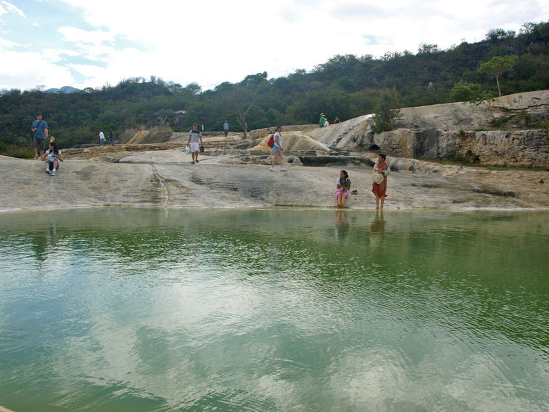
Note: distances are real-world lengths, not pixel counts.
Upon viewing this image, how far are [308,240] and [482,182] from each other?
9037mm

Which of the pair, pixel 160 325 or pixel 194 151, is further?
pixel 194 151

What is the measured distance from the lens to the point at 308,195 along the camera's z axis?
11.2 meters

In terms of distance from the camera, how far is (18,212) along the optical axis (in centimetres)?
874

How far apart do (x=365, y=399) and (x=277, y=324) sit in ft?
3.28

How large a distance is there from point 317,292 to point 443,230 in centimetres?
417

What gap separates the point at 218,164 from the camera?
14080 mm

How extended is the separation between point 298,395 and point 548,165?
15907mm

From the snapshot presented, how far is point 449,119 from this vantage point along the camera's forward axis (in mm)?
18620

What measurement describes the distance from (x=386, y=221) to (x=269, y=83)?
182 ft

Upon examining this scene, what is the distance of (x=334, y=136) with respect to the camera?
818 inches

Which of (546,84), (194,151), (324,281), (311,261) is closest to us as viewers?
(324,281)

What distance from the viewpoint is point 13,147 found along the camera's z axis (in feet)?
101

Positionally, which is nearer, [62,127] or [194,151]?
[194,151]

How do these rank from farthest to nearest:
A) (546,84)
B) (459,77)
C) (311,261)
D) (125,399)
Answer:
(459,77) → (546,84) → (311,261) → (125,399)

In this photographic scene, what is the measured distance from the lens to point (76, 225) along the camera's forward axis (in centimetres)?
705

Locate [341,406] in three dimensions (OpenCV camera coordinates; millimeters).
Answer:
(353, 1055, 2059)

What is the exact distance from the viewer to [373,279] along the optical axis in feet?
13.3

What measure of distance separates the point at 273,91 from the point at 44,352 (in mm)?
56033

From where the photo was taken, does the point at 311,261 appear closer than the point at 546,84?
Yes

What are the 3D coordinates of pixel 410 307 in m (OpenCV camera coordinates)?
(1.15, 0.86, 3.32)

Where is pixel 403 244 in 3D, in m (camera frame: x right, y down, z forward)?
(1.89, 0.56, 5.76)

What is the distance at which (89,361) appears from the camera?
2.46 metres
